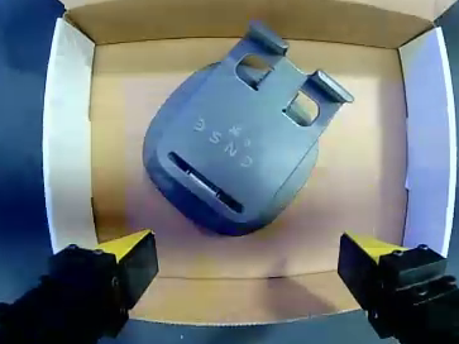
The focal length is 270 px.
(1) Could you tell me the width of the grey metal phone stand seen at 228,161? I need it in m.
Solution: In reality, the grey metal phone stand seen at 228,161 is 0.077 meters wide.
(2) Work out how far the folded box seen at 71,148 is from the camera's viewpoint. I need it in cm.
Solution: The folded box seen at 71,148 appears at a camera distance of 11.8 centimeters.
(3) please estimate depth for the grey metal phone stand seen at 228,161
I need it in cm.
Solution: Along the camera's viewing axis, the grey metal phone stand seen at 228,161 is 11.2 centimeters out.
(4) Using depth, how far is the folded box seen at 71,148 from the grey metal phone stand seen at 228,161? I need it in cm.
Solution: In the real scene, the folded box seen at 71,148 and the grey metal phone stand seen at 228,161 are separated by 8.4 centimeters, point to point.
